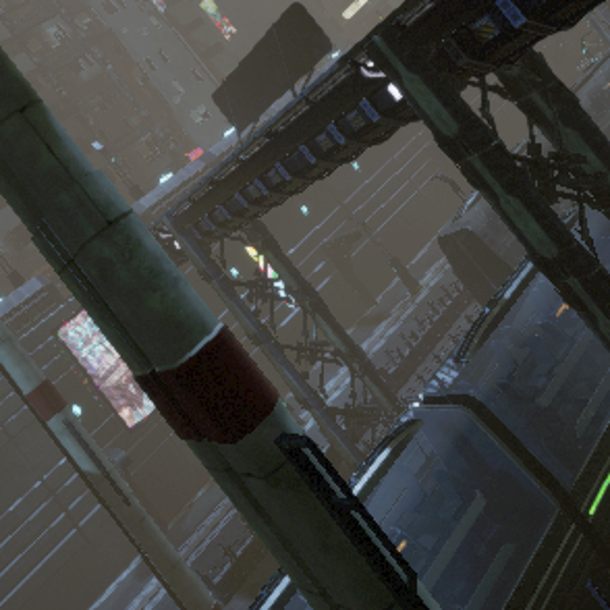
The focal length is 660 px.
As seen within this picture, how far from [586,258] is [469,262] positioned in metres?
13.8

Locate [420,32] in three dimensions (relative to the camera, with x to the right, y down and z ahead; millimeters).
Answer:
(2061, -4926, 11544)

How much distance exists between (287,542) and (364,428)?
67.1 ft

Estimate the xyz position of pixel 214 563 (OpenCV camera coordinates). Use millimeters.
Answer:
(-3864, 9865, 29061)

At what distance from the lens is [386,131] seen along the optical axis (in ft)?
49.4

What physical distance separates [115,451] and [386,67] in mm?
25073

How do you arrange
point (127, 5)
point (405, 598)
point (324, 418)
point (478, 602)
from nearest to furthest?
point (405, 598), point (478, 602), point (324, 418), point (127, 5)

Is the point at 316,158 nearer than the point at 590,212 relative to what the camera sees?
Yes

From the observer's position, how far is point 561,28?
10.8 m

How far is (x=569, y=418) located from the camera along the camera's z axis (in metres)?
19.3

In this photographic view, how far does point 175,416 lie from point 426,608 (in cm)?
360

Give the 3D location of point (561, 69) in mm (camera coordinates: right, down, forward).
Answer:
(21584, -20403, 57029)

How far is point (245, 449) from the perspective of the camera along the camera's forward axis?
26.9ft

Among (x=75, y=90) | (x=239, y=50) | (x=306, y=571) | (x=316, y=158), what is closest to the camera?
(x=306, y=571)

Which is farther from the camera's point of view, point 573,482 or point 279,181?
point 279,181

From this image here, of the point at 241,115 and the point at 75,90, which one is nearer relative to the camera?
the point at 241,115

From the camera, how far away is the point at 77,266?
8.59 metres

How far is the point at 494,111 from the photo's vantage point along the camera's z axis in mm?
52615

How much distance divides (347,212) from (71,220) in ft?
123

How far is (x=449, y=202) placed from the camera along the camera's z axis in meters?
48.8

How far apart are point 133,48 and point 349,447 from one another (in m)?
40.0

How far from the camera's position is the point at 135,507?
2273 cm

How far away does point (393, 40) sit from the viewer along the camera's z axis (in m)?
12.3
